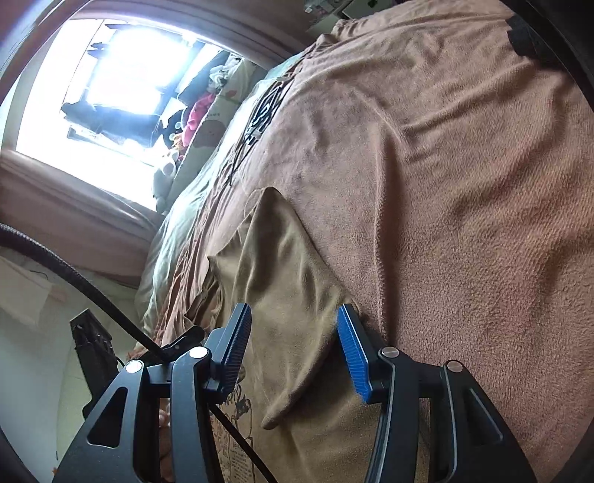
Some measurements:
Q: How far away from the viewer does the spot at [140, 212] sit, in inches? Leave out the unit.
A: 48.9
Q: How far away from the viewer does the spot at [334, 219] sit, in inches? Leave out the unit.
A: 8.7
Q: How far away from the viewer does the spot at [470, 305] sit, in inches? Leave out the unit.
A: 3.9
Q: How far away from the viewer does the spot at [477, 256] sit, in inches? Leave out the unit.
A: 4.1
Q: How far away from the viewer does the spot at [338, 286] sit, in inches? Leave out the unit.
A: 7.2
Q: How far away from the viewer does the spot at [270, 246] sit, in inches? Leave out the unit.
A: 10.5
